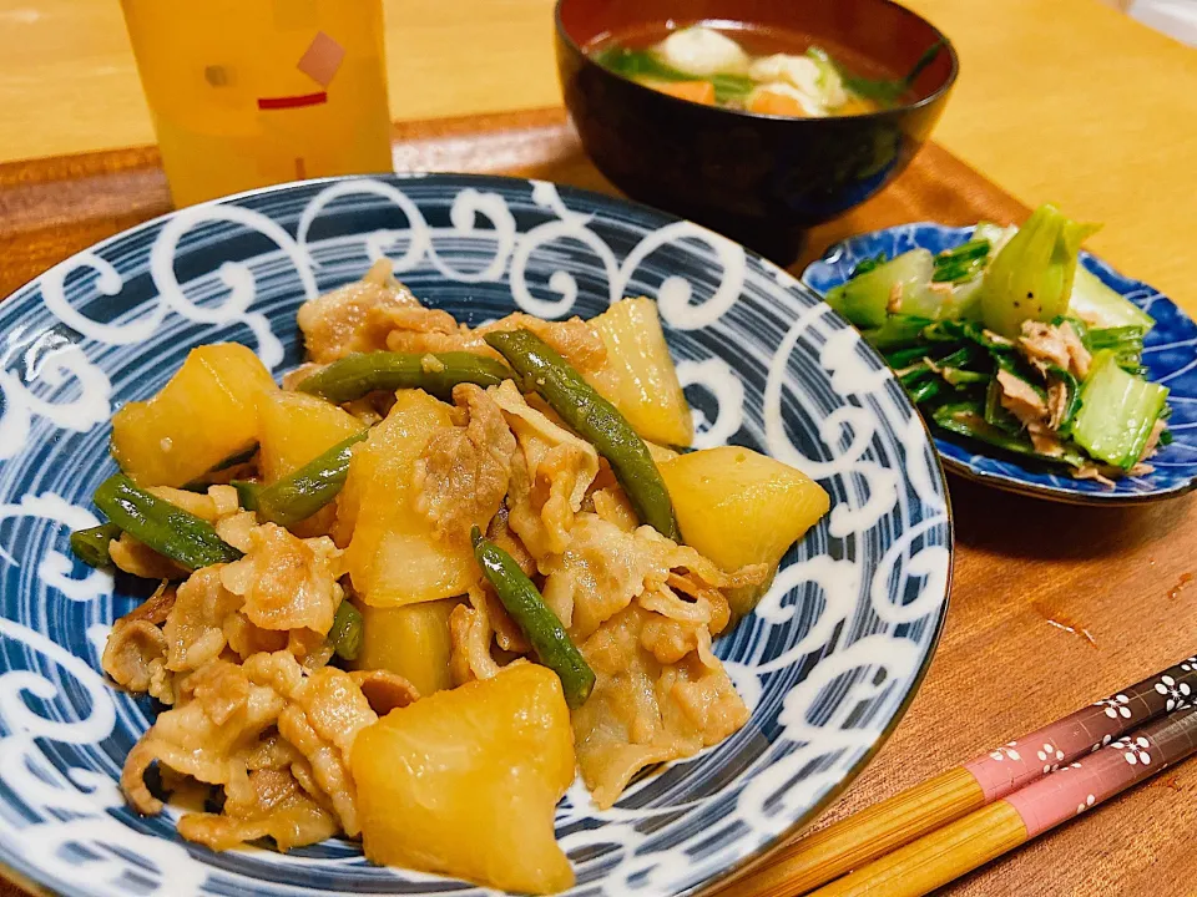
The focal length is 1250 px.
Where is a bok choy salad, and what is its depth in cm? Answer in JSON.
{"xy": [1016, 345], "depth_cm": 32.5}
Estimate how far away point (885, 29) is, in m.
0.383
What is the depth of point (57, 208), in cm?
35.5
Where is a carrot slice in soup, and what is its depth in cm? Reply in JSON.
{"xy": [685, 90], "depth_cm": 37.6}
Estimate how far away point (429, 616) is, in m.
0.247
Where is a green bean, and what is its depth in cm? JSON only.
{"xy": [403, 374], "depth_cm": 27.4}
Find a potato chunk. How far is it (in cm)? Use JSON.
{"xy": [394, 515], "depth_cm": 24.7}
